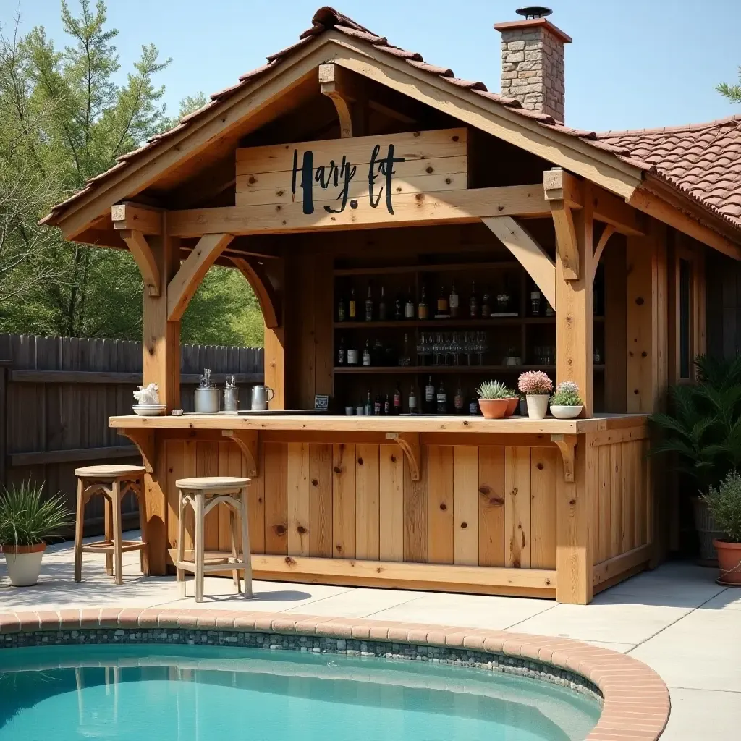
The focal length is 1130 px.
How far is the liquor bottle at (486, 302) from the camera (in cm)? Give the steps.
Opposite edges: (486, 291), (486, 318)
Physical size ~ 24.0 cm
Size in pixels = 318 - 291 = 27 px
Distance from the camera = focal length * physical size / size in pixels = 1130 * 24.0 / 27 = 1004.4 cm
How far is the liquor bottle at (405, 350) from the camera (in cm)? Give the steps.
Opposite edges: (405, 333), (405, 366)
Physical size ~ 31.1 cm
Size in pixels = 366 - 333 = 33 px
Distance from the camera = focal length * physical size / size in pixels = 1130 * 31.1 / 33 = 1064.9 cm
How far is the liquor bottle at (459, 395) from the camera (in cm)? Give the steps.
Opposite edges: (458, 381), (458, 414)
Physical size ~ 30.3 cm
Size in pixels = 414 - 381 = 33 px
Distance from the camera = focal length * physical size / size in pixels = 1130 * 30.3 / 33 = 1037.5 cm
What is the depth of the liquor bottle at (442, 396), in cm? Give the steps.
Opposite edges: (441, 381), (441, 414)
Physical size ~ 29.9 cm
Size in pixels = 414 - 381 = 33 px
Distance from the camera = focal length * physical size / size in pixels = 1130 * 29.9 / 33 = 1023.8 cm
